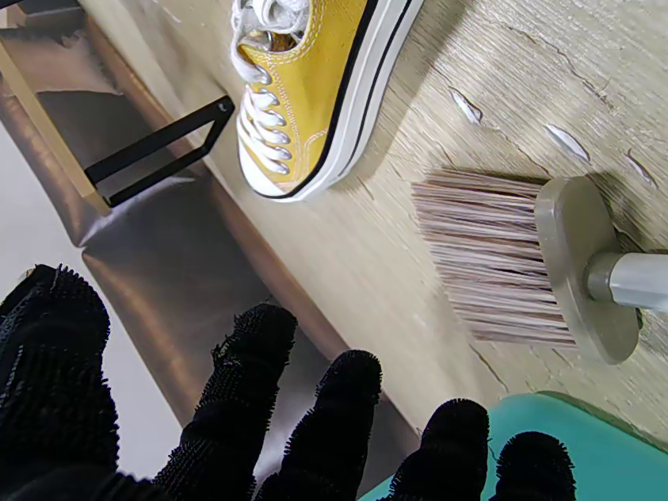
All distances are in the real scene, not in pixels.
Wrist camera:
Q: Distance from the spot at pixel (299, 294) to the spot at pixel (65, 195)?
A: About 13.6 in
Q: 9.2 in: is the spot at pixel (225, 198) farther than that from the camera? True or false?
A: True
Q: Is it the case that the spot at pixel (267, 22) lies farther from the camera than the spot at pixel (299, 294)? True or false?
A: False
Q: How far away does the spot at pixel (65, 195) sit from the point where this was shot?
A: About 21.5 in
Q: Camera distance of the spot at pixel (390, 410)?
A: About 19.1 in
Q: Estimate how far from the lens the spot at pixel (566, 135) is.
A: About 6.4 in
